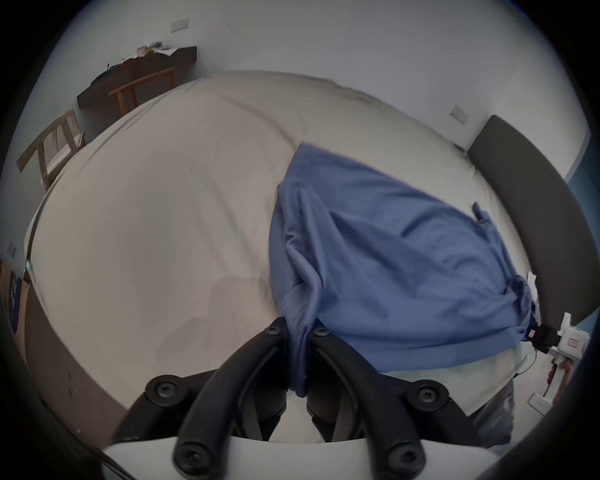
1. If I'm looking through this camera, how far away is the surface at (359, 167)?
28.2 cm
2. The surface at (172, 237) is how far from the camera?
16.2 cm
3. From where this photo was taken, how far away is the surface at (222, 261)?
16.2 cm
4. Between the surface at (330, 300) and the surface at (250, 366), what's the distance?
10.0 cm
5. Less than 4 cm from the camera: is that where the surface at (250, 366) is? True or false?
False
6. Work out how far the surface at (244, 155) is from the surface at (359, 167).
19.3 cm
